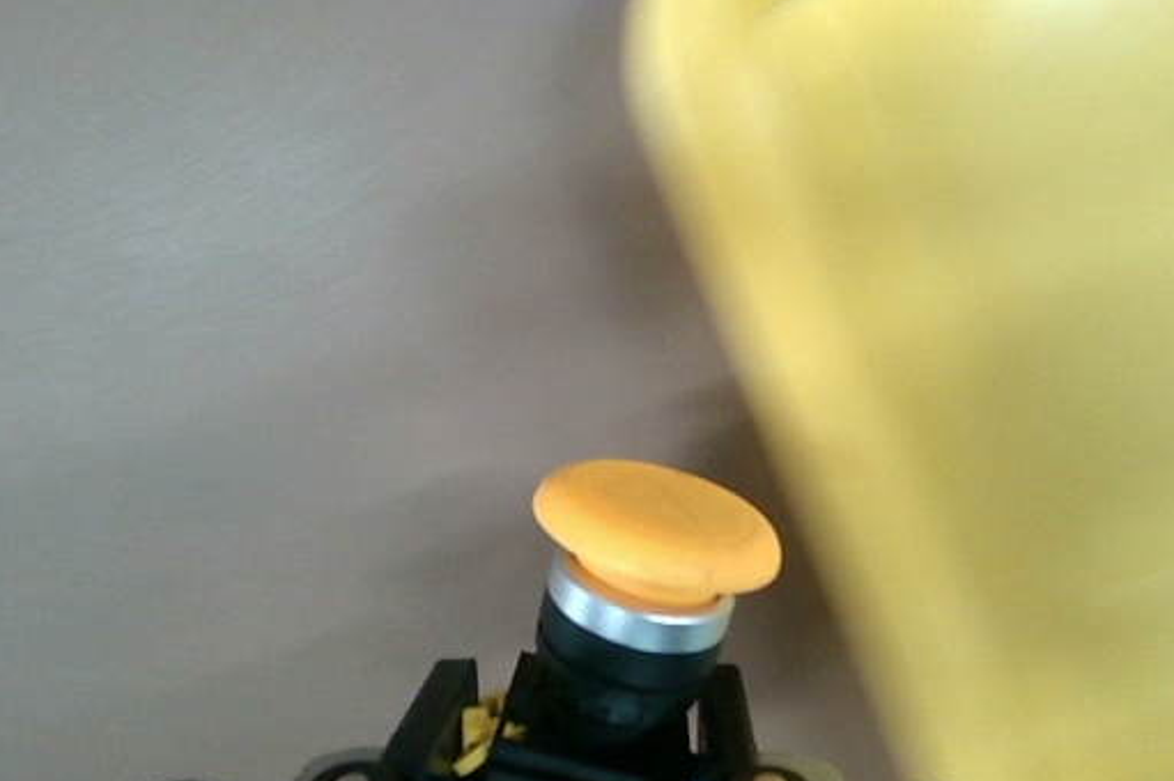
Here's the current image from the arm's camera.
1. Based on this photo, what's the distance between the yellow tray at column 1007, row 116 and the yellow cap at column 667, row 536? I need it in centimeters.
12.2
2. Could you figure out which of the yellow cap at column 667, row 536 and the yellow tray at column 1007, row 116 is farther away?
yellow tray
